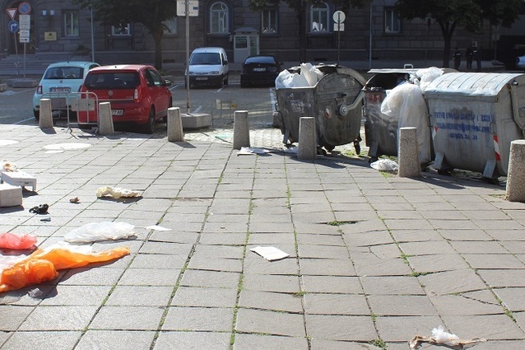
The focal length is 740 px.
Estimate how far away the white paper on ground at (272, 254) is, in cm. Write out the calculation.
Edge pixels: (250, 249), (289, 255)
True span ~ 33.9 cm
Apparent span = sqrt((289 - 250)**2 + (255 - 249)**2) = 39 px
Distance = focal length * true span / apparent span = 740 * 33.9 / 39 = 643.2 cm
